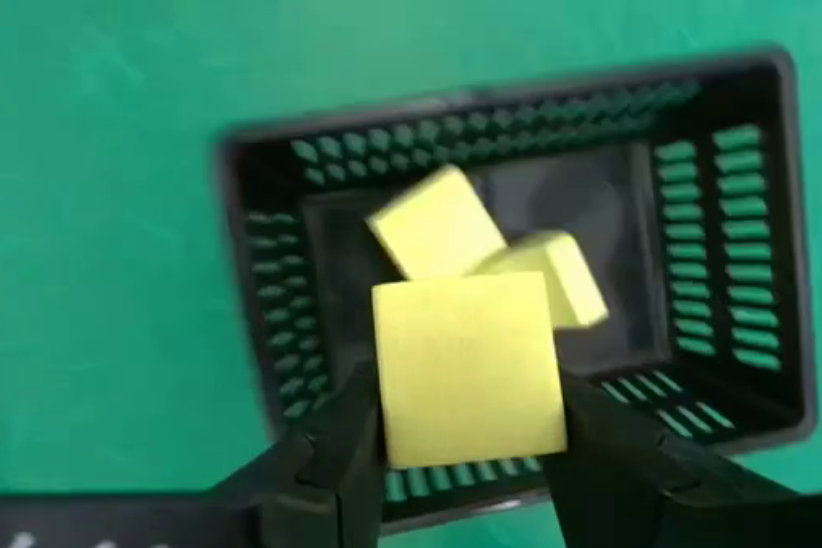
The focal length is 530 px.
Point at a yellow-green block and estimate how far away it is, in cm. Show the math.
Position in the image: (462, 329)
Endpoints: (459, 279), (477, 459)
Apparent span = √((477 − 459)² + (459 − 279)²) = 181 px
Actual span ≈ 2.7 cm
Distance from the camera = focal length × actual span ÷ apparent span = 530 × 2.7 ÷ 181 = 7.9 cm
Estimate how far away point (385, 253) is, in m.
0.181
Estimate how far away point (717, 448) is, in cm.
14.5
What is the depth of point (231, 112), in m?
0.173
